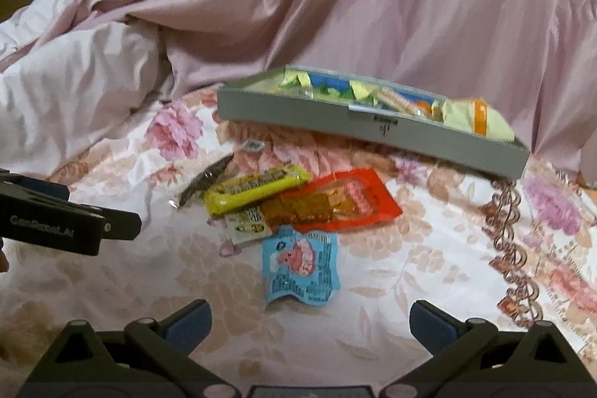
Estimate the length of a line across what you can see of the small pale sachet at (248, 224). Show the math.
True size ~ 3.6 cm
Edge pixels: (228, 231), (264, 220)
Size in the image = sqrt((264 - 228)**2 + (231 - 220)**2) = 38 px
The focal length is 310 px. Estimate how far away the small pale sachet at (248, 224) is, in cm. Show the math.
Depth = focal length * true size / size in the image = 310 * 3.6 / 38 = 29.4 cm
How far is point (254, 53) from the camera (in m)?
0.511
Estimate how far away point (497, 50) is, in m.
0.475
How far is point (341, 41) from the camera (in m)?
0.549
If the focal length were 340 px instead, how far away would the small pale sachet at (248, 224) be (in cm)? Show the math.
Depth = focal length * true size / size in the image = 340 * 3.6 / 38 = 32.2 cm
